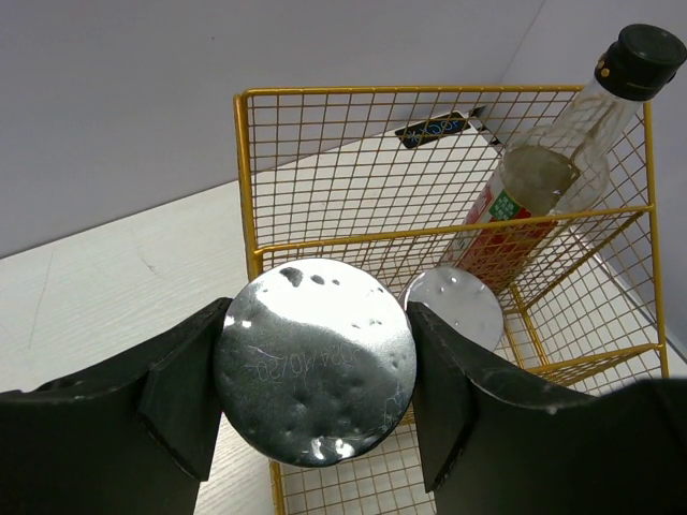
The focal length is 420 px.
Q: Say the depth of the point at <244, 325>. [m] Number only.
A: 0.121
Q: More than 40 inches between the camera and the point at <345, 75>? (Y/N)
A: N.
